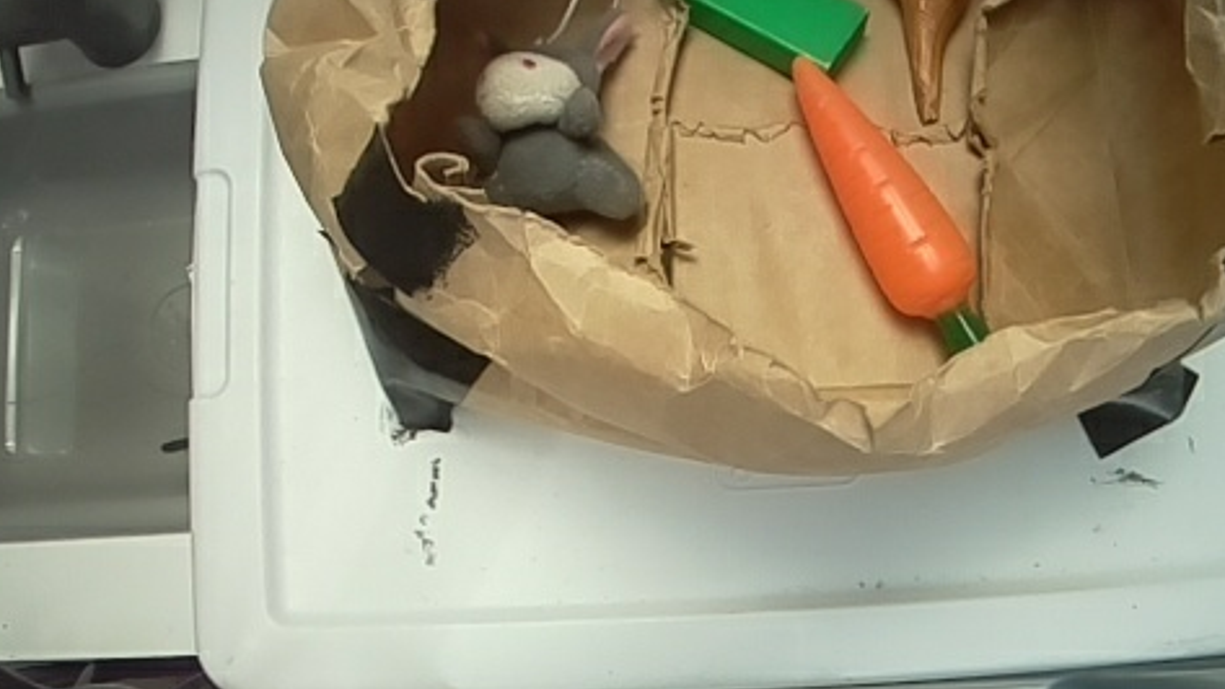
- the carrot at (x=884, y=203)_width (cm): 2.6
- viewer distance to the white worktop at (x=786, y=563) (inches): 11.1
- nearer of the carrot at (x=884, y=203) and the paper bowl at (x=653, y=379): paper bowl
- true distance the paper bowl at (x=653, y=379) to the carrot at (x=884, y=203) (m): 0.135
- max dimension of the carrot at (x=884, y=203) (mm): 98
